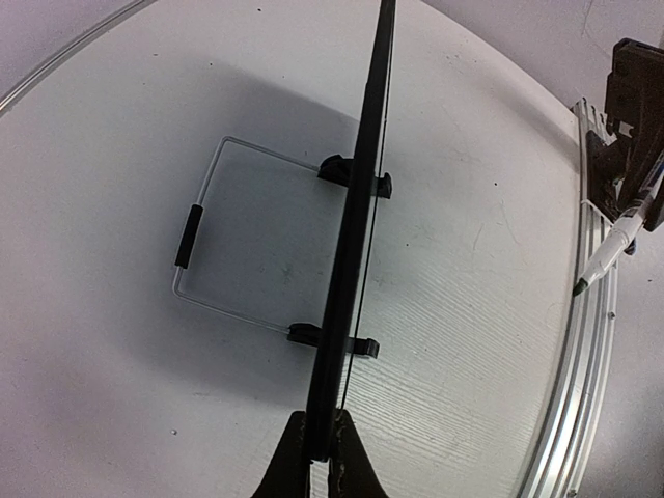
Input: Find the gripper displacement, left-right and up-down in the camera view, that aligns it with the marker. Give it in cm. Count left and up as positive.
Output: (-11.1, 5.0)
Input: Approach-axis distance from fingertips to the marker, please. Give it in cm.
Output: 2.8
